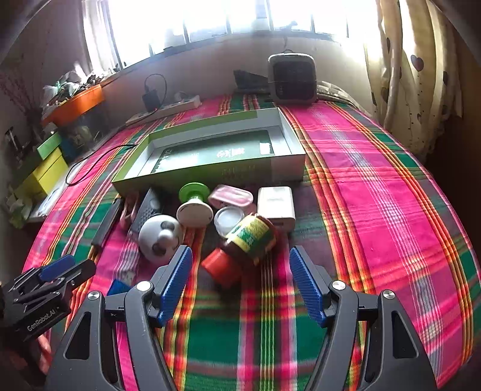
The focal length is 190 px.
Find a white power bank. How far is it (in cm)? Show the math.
Location: (275, 203)
Edge pixels: (257, 211), (294, 209)
Apparent size = sqrt((294 - 257)^2 + (211 - 209)^2) = 37 px
Actual size: about 3.2 cm
Distance = focal length * actual size / apparent size = 190 * 3.2 / 37 = 16.4 cm
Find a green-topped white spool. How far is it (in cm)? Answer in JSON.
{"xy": [194, 201], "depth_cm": 15.7}
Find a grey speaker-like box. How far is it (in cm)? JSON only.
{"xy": [292, 79], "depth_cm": 34.8}
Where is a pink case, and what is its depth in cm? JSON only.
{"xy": [231, 195], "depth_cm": 17.0}
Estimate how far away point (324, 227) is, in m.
0.155
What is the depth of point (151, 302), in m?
0.065
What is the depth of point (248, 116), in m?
0.287
